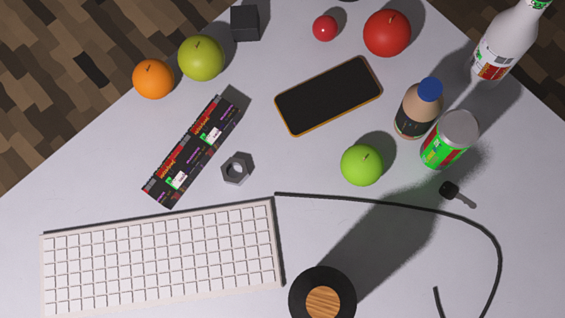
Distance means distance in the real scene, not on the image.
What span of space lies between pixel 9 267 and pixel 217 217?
0.33 m

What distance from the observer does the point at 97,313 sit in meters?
0.75

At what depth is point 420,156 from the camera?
0.78 metres

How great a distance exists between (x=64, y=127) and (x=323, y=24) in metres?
1.20

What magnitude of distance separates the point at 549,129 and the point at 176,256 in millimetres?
592

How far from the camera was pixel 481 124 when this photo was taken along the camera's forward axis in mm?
790

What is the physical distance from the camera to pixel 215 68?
0.79 metres

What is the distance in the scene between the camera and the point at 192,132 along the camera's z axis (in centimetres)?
78.0

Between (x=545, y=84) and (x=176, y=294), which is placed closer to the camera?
(x=176, y=294)

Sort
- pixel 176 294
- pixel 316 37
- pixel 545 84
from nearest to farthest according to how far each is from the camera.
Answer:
pixel 176 294
pixel 316 37
pixel 545 84

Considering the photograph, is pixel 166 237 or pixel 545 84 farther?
pixel 545 84

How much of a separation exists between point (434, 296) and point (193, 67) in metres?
0.49

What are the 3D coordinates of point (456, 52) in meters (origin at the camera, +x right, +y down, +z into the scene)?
(0.278, -0.170, 0.822)

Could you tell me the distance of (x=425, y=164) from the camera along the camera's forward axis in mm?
775

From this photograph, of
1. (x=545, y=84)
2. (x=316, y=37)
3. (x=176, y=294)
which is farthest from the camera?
(x=545, y=84)

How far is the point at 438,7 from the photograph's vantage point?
171.8 cm

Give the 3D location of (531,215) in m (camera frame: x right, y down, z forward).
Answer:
(0.364, 0.082, 0.751)

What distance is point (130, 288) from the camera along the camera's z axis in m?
0.75

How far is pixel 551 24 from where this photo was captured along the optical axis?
5.493 ft

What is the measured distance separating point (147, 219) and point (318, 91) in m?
0.33

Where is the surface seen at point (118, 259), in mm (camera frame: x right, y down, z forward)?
(-244, 149, 764)

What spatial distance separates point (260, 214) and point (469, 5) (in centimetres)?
129.5
